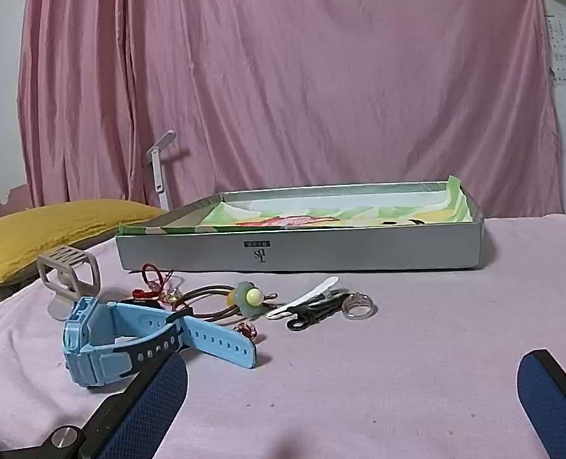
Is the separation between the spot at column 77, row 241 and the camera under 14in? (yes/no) No
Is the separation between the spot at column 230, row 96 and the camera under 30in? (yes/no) No
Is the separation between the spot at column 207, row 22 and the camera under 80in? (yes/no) Yes
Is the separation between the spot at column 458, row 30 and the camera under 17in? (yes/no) No
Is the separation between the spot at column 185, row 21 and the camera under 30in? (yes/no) No
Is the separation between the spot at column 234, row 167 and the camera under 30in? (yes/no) No
